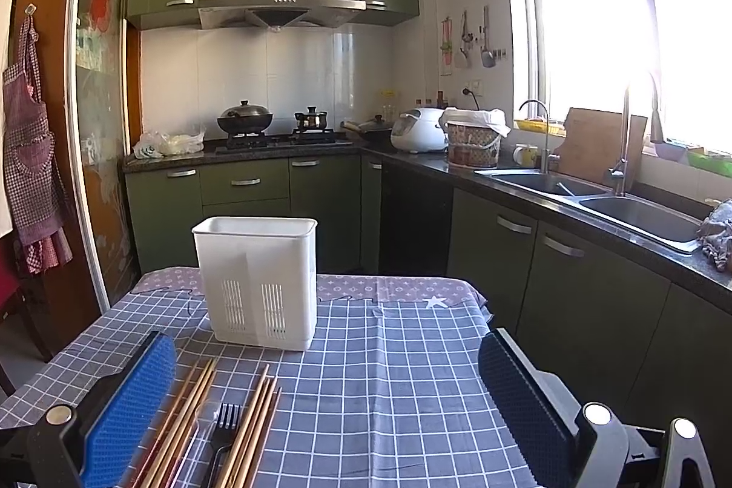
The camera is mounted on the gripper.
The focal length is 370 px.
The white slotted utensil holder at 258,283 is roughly 14.6 centimetres across.
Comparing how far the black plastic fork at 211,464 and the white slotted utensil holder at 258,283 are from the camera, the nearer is the black plastic fork.
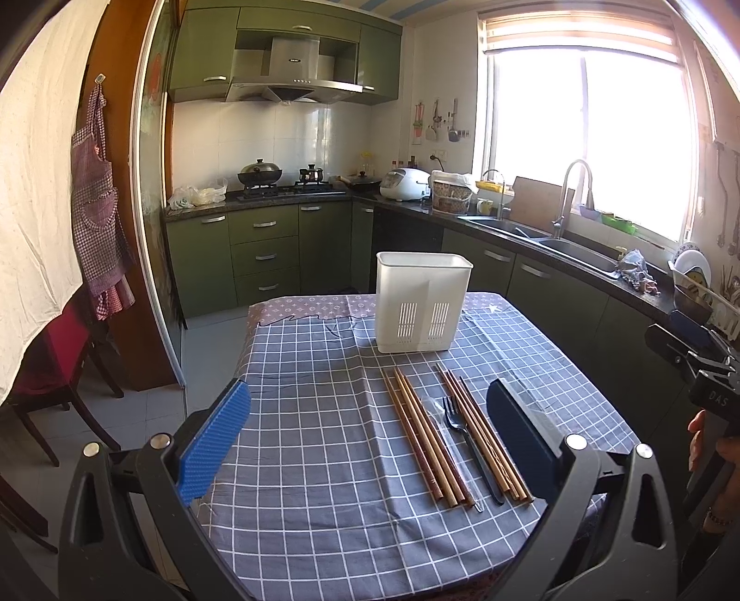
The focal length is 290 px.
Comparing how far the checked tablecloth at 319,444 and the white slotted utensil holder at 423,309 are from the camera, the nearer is the checked tablecloth.
